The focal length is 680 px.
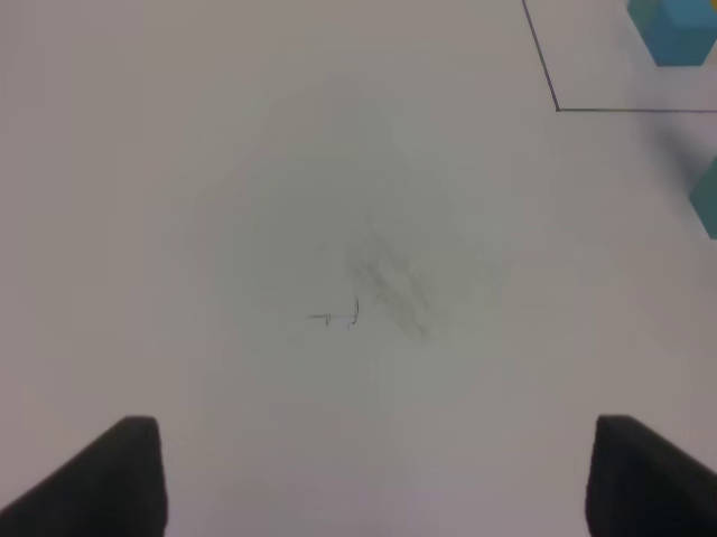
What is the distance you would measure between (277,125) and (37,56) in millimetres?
185

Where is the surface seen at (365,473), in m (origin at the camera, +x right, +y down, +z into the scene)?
(0.004, 0.100, 0.328)

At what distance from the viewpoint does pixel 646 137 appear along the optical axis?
0.459 meters

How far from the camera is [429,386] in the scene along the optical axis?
35.4cm

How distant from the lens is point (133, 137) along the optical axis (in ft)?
1.469

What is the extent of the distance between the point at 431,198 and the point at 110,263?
0.639 ft

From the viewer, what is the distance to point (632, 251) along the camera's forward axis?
1.330 ft

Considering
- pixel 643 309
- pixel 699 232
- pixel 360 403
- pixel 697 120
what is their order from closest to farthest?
pixel 360 403
pixel 643 309
pixel 699 232
pixel 697 120

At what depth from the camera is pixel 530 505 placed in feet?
1.054

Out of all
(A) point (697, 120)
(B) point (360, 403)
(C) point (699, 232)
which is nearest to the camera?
(B) point (360, 403)

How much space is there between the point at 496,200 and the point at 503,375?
119mm

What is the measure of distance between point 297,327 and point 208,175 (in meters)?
0.125

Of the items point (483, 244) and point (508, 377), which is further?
point (483, 244)

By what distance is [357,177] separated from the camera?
433 millimetres

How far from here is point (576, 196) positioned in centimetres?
42.8

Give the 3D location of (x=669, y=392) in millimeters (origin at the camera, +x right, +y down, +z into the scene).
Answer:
(161, 66, 356)

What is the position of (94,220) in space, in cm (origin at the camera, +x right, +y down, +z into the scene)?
(-15.7, -2.6, 40.9)

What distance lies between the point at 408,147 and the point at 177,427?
228 mm

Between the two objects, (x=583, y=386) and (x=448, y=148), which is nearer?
(x=583, y=386)

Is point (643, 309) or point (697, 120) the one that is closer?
point (643, 309)

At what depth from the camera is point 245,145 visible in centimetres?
44.6

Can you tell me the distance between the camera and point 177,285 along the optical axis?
0.385m

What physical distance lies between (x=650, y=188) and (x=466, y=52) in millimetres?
166
